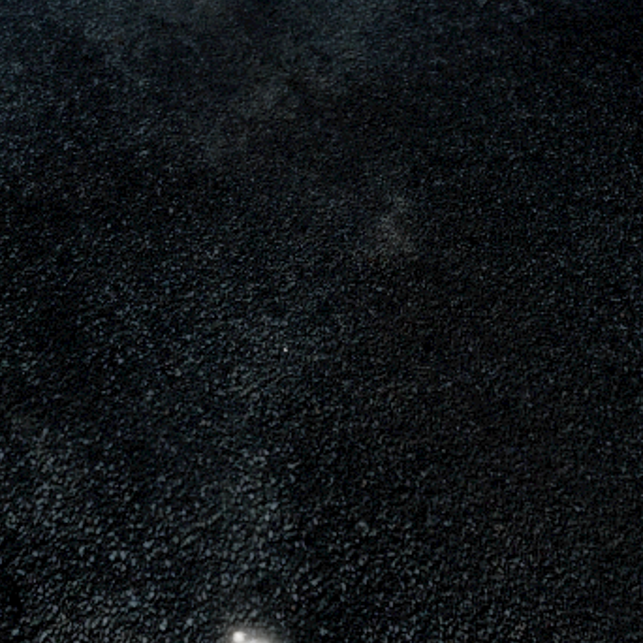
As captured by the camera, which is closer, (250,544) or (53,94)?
(250,544)

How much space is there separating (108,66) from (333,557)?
1725mm

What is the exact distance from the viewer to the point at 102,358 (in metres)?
1.43

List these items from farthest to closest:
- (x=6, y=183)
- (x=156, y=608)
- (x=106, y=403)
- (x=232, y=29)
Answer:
(x=232, y=29), (x=6, y=183), (x=106, y=403), (x=156, y=608)

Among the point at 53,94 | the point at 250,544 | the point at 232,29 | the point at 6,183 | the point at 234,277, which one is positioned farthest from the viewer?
the point at 232,29

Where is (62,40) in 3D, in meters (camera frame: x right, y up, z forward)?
(-0.89, 0.96, 2.08)

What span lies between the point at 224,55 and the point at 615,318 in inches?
59.9

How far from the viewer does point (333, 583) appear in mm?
1208

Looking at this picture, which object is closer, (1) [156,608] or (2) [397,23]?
(1) [156,608]

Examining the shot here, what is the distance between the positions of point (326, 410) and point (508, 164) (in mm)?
1049

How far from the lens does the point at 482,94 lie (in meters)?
2.12

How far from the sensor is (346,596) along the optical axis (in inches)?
47.2

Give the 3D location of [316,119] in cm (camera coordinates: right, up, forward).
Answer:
(-2, 65, 197)

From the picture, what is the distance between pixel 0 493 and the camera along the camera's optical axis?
1.24 meters

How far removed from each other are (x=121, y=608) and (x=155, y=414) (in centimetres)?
41

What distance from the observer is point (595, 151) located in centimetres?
201

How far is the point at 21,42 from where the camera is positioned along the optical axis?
205 cm

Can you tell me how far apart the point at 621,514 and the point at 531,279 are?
650 mm

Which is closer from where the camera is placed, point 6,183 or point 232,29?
point 6,183

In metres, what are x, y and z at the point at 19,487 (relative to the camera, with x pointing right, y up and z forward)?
(-0.65, -0.36, 1.25)

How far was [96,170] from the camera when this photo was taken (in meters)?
1.77

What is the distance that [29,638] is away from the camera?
43.3 inches

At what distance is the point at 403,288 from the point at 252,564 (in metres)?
0.81
